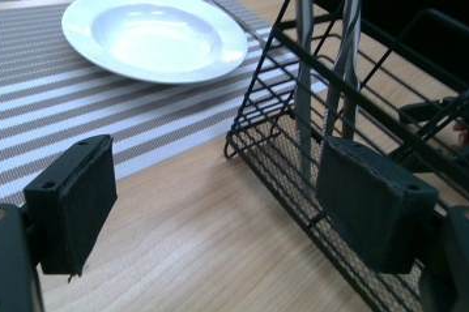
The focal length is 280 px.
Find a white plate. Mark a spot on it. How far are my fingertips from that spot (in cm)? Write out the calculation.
Where the fingertips would meet: pixel (211, 144), depth ≈ 10.8 cm
White plate: pixel (170, 42), depth ≈ 36.1 cm
Ahead = object depth - fingertip depth = 36.1 - 10.8 = 25.3 cm
Right of the fingertips ≈ -4.1 cm
Down from the fingertips ≈ -14.2 cm
Straight-line distance = sqrt(ahead^2 + right^2 + down^2) = sqrt(25.3^2 + (-4.1)^2 + (-14.2)^2) = 29.3 cm
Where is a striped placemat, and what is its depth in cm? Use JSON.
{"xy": [30, 99], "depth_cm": 26.7}
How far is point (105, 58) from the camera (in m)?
0.28
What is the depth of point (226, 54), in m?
0.33
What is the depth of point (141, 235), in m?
0.20
